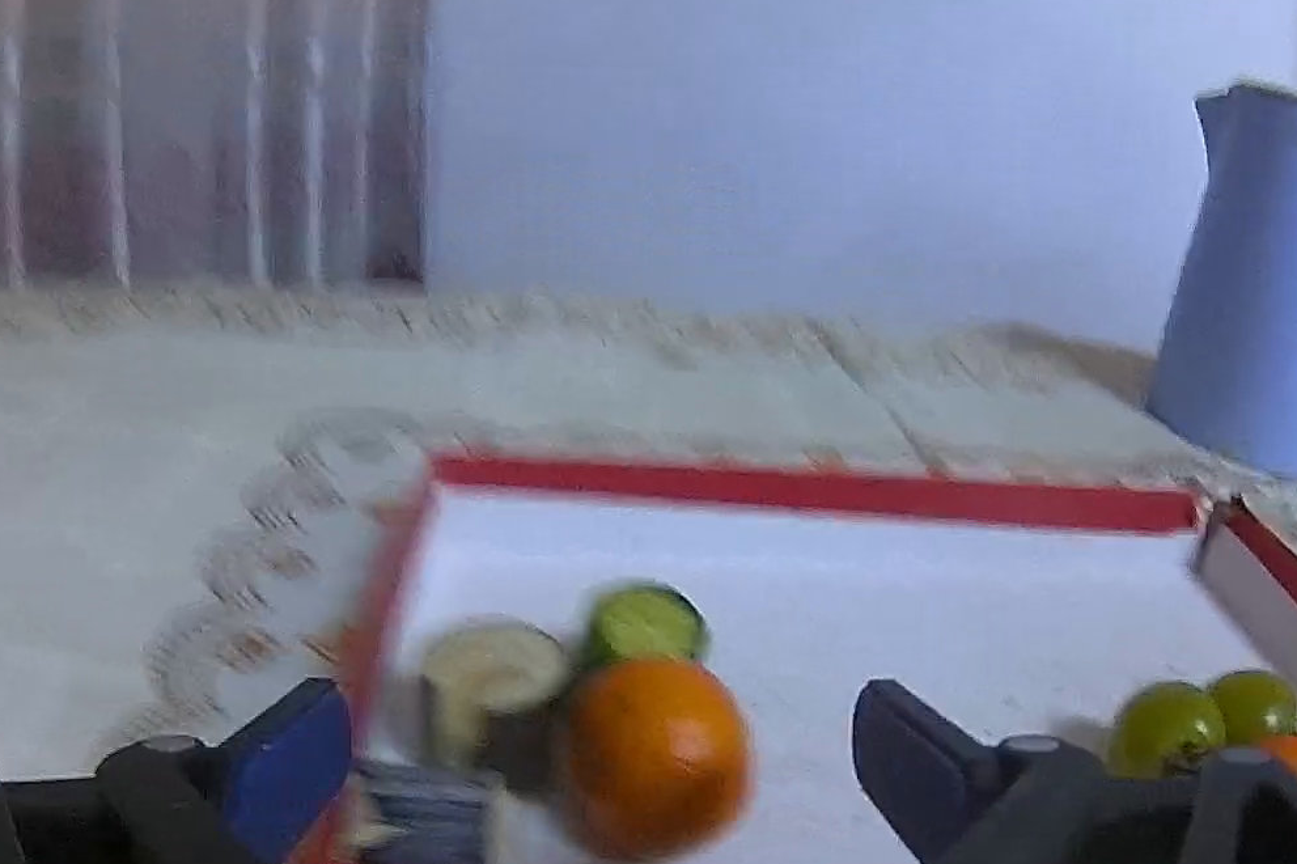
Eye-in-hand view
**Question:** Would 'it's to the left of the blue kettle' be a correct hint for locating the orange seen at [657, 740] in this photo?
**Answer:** yes

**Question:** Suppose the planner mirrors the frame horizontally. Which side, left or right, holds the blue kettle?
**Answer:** left

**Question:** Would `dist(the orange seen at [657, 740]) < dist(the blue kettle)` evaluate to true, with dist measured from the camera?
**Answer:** yes

